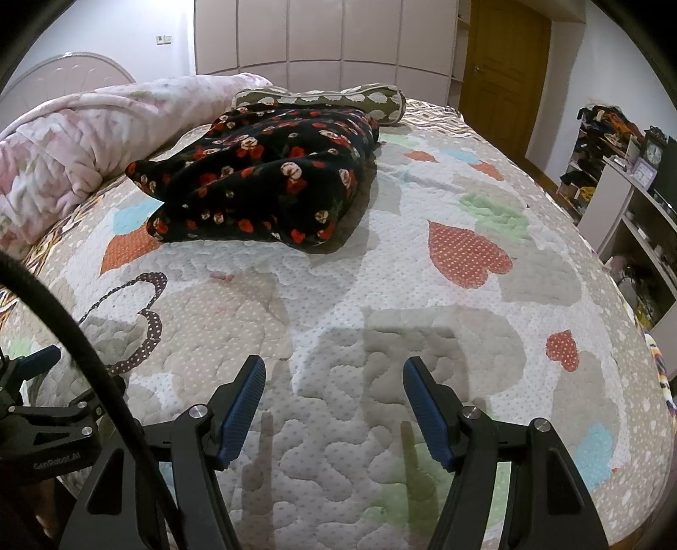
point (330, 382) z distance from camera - 14.2 cm
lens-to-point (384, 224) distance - 24.5 cm
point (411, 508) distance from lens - 9.5 cm
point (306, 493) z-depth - 10.1 cm
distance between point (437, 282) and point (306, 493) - 17.4 cm
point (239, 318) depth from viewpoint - 16.9 cm
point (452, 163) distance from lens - 39.2 cm
